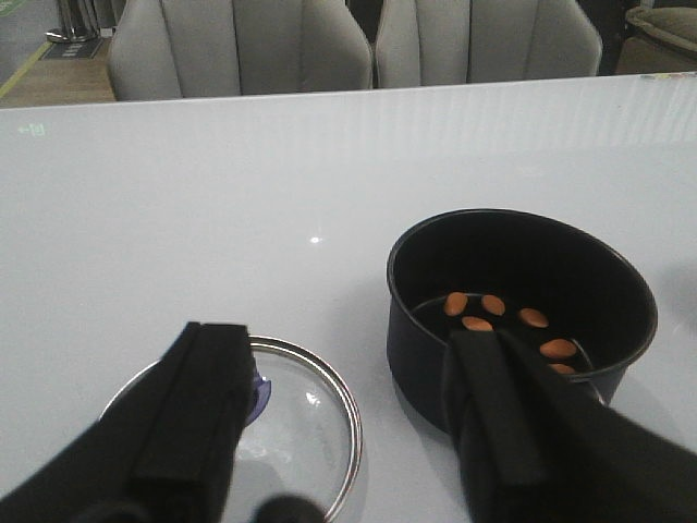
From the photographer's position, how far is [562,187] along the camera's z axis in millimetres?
634

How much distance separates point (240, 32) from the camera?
1.063 metres

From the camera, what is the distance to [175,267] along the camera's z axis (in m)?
0.495

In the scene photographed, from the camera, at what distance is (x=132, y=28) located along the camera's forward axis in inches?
36.68

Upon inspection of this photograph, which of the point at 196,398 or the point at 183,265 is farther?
the point at 183,265

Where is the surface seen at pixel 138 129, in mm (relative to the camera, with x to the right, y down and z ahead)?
(-286, -147, 730)

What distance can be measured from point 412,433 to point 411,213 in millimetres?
272

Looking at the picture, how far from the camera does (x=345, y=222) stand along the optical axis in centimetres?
56.2

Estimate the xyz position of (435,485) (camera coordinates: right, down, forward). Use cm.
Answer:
(5.3, 15.3, 33.2)

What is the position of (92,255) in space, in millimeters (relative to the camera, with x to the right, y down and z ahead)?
(-243, 17, 507)

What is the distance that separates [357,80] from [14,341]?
0.784 metres

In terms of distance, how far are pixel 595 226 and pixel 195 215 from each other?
1.388 ft

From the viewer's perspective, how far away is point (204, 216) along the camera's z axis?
1.852ft

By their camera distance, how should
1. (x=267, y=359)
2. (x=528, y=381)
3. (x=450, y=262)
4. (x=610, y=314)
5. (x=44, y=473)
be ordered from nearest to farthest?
(x=44, y=473), (x=528, y=381), (x=610, y=314), (x=267, y=359), (x=450, y=262)

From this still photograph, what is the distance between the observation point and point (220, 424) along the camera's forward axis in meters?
0.083

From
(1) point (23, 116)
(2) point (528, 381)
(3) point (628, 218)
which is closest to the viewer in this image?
(2) point (528, 381)

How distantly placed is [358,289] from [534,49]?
0.888 meters

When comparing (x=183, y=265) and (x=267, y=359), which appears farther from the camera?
(x=183, y=265)

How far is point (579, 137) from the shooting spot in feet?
2.452

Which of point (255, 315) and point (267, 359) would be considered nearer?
point (267, 359)

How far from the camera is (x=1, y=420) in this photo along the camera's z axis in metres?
0.359

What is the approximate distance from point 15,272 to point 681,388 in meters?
0.554

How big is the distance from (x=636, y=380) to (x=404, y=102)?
1.832ft
